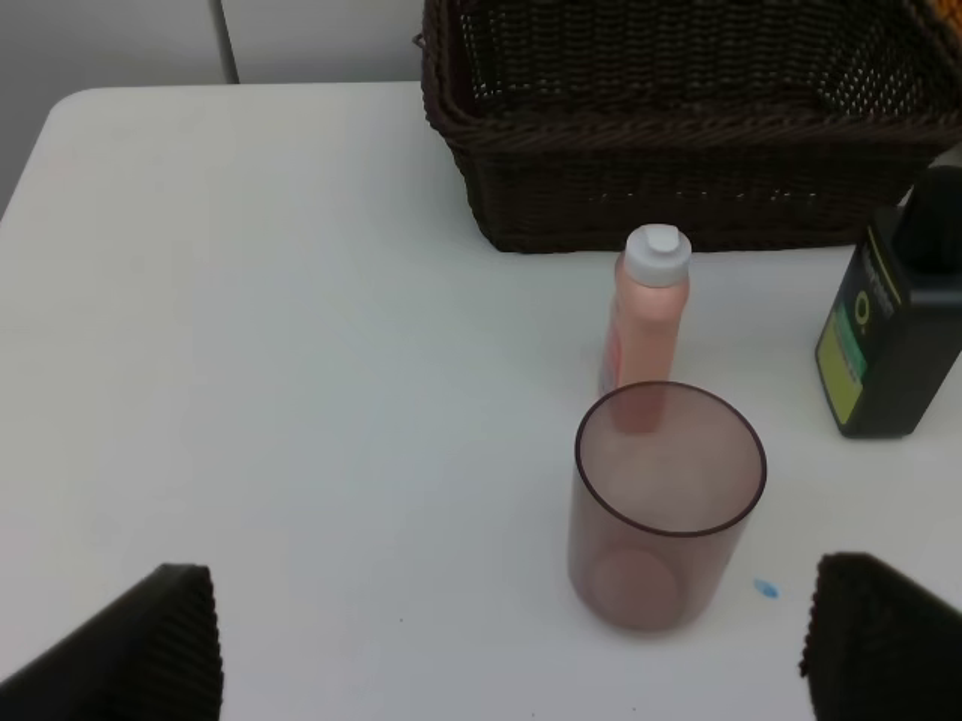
* **required lateral move for the yellow-green label located at x=848, y=337:** Right
* **the yellow-green label located at x=848, y=337 forward separation from the jaw tips along the tool axis:** 12.3 inches
